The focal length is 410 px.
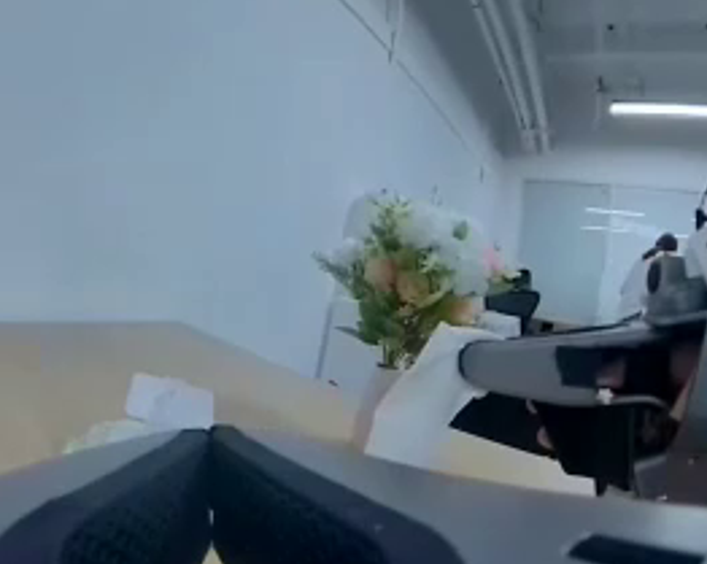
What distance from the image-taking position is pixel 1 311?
2.045ft

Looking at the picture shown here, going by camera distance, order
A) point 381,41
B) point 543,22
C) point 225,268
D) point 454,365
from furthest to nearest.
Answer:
point 543,22 → point 381,41 → point 225,268 → point 454,365

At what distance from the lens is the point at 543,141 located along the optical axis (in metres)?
4.764

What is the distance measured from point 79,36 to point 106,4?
119 mm

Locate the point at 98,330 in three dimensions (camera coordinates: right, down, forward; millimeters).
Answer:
(-549, 121, 773)

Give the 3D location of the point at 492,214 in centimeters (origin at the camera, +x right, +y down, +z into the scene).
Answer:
(163.1, -75.3, 486.7)

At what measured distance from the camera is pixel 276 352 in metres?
1.524

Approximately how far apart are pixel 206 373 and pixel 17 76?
2.375ft

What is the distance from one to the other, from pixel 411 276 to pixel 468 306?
0.084 metres

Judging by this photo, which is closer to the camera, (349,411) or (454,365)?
(454,365)

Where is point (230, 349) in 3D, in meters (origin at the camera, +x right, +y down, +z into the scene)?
(-0.279, 0.163, 0.921)

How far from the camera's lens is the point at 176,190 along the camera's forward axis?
0.987m

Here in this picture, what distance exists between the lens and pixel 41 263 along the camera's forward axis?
68.9cm

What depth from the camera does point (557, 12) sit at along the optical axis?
12.357ft

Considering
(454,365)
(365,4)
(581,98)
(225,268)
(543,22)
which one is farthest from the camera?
(581,98)

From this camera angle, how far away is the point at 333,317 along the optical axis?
1.825 m

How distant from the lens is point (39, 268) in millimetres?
685

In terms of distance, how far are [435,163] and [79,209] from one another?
249.4 cm

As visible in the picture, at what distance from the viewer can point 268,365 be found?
2.828ft

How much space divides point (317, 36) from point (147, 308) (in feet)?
4.059

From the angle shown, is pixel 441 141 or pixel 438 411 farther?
pixel 441 141

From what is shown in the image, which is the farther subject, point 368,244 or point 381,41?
point 381,41

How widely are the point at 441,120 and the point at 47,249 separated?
275.5 cm
